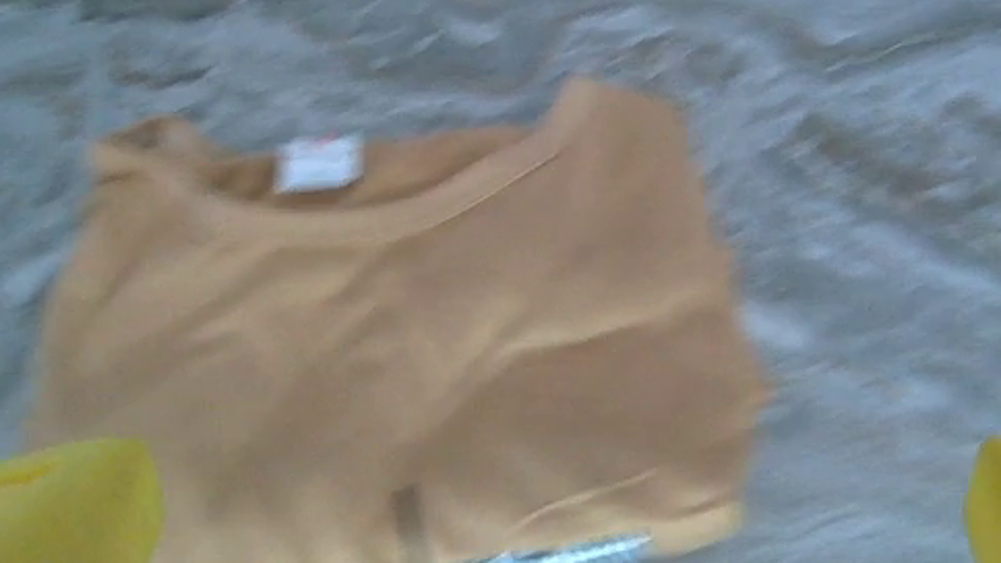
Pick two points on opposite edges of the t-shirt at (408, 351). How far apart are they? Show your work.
Physical span ≈ 23.2 cm
Edge pixels: (33, 386), (739, 322)
Span in the image = √((739 - 33)² + (386 - 322)²) = 709 px
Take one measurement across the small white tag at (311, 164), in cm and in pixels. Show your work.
Physical span ≈ 3.0 cm
Edge pixels: (277, 166), (363, 162)
Span in the image = √((363 - 277)² + (166 - 162)²) = 86 px
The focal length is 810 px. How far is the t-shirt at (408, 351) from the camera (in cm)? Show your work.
Depth = focal length · physical span / span in the image = 810 · 23.2 / 709 = 26.5 cm
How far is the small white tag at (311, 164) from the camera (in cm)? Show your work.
Depth = focal length · physical span / span in the image = 810 · 3.0 / 86 = 28.3 cm
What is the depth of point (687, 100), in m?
0.341
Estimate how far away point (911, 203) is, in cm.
31.1
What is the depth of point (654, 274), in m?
0.269
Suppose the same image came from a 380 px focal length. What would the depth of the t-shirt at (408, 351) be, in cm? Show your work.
Depth = focal length · physical span / span in the image = 380 · 23.2 / 709 = 12.4 cm
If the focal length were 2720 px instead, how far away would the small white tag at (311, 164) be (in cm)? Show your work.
Depth = focal length · physical span / span in the image = 2720 · 3.0 / 86 = 94.9 cm
